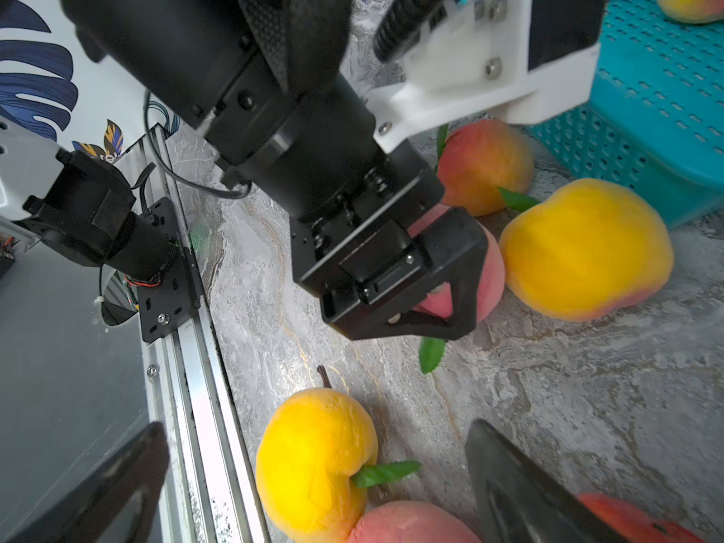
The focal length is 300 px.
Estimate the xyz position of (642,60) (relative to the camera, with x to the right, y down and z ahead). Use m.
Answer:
(0.237, -0.169, 0.295)

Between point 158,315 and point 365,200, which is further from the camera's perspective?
point 158,315

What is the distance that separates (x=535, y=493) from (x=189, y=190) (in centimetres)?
47.6

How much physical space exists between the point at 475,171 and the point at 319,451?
0.202 metres

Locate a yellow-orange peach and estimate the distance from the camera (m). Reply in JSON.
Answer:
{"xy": [586, 249], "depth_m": 0.180}

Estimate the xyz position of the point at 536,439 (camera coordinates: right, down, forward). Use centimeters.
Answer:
(10.7, 9.7, 20.9)

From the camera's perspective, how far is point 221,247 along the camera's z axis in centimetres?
35.1

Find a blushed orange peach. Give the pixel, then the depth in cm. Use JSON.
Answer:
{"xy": [485, 163], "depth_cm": 22.9}

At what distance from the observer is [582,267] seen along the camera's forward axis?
18.2 cm

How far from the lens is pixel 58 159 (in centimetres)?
23.0

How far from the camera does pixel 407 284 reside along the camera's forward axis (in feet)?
0.423

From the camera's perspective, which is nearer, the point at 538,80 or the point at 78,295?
the point at 538,80

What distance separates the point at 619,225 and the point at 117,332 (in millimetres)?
469

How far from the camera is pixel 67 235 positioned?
0.802ft

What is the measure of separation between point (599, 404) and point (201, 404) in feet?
1.010

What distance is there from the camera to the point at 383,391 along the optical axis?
24.1 centimetres

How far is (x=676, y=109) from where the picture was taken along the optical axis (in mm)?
269

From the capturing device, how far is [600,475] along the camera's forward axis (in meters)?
0.196

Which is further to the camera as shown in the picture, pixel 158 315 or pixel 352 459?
pixel 158 315
